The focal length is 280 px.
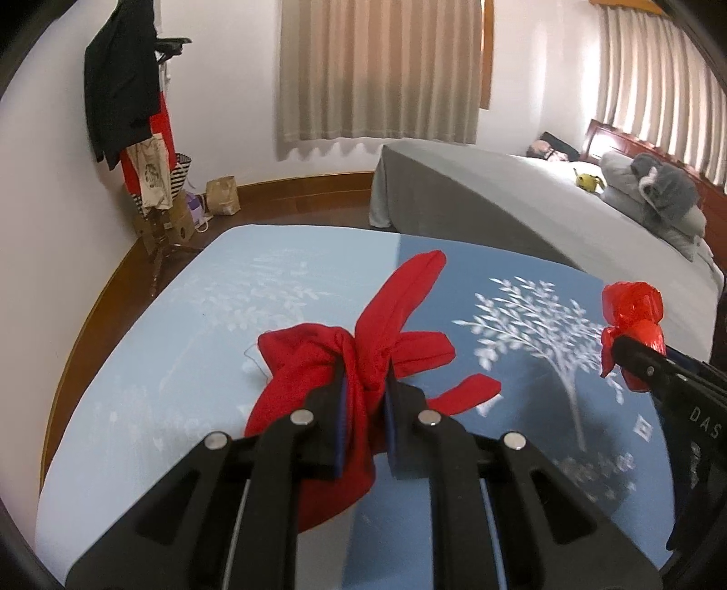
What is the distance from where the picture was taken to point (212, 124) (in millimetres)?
1391

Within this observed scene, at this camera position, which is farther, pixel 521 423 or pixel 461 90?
pixel 461 90

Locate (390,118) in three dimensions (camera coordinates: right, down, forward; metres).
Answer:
(0.181, -1.288, 1.693)

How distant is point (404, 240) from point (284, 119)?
167.9 centimetres

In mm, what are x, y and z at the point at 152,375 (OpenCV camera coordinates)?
(-188, 68, 188)

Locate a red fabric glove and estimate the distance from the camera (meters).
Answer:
(318, 363), 0.116 meters

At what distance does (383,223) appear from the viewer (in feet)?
5.083

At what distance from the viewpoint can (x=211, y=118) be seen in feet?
4.455

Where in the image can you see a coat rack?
[171, 45]

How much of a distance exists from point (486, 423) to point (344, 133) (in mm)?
1982

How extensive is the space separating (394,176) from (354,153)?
681 mm

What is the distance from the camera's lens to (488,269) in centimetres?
32.0

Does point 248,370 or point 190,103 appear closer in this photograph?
point 248,370

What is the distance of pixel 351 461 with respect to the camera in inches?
3.43

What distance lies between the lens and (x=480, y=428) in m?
0.169

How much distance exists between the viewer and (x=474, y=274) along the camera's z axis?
12.29 inches

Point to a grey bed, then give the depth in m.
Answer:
[523, 200], 0.733 m

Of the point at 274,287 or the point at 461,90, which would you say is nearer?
the point at 274,287

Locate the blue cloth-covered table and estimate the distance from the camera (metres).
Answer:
[227,295], 0.274 metres

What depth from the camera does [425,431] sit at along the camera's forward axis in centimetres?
7.0

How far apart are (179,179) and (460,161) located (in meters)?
1.376
